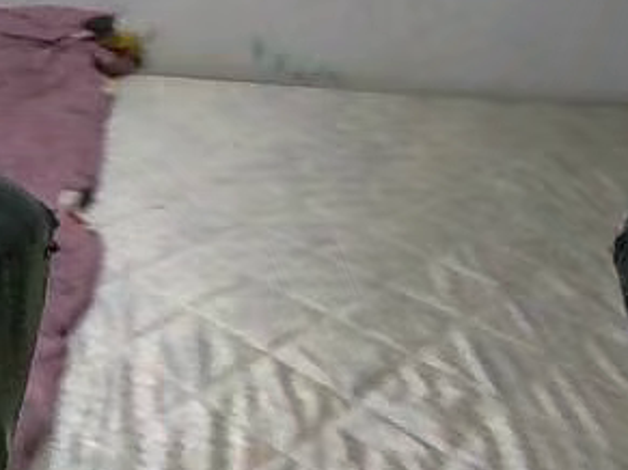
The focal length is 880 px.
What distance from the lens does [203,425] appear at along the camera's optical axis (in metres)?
0.720

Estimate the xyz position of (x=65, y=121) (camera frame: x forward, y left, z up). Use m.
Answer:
(1.188, 0.340, 0.156)

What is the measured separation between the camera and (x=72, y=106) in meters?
1.240

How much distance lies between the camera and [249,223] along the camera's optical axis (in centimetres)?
104.4

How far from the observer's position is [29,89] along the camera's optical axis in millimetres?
1256

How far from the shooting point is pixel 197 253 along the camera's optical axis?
96.5cm

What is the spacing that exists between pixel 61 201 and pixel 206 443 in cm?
38.7

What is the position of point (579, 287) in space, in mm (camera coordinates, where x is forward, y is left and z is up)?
(1012, -297, -58)

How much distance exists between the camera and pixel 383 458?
715 millimetres

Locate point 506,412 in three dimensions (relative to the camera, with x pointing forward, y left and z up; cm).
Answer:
(78.9, -16.7, -15.4)

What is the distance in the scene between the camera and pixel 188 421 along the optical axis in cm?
72.2

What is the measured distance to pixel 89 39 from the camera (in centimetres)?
139.4

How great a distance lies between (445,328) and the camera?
0.893m

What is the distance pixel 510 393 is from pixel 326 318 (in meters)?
0.189

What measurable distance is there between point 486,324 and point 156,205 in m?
0.410
